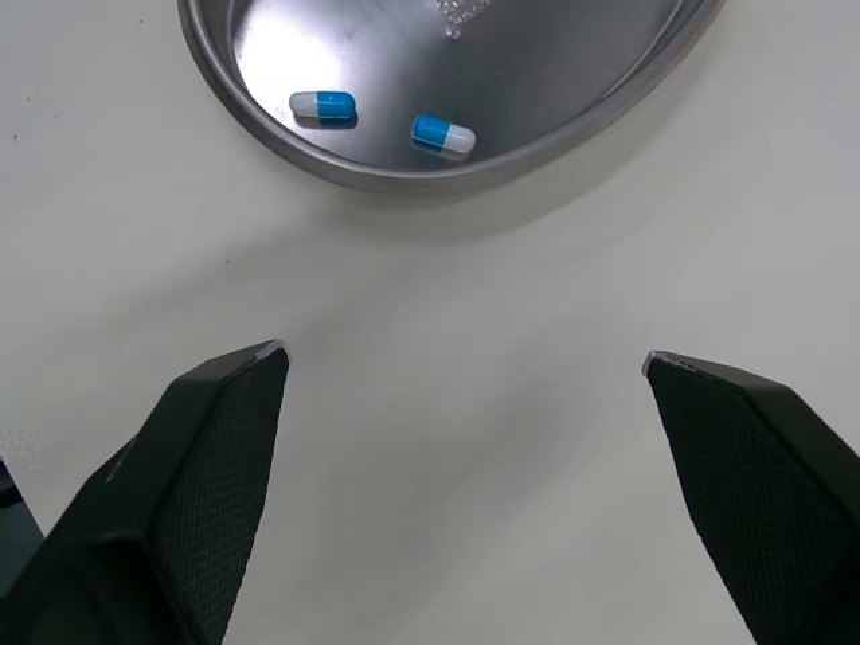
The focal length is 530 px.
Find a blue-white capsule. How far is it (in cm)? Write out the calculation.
Position in the image: (305, 104)
Edges: (289, 105), (355, 105)
Apparent size = 355 - 289 = 66 px
Real size ≈ 2.0 cm
Depth = focal length * real size / apparent size = 530 * 2.0 / 66 = 16.1 cm
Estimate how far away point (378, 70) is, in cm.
16.8
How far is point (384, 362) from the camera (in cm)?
15.0
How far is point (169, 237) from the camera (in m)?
0.15
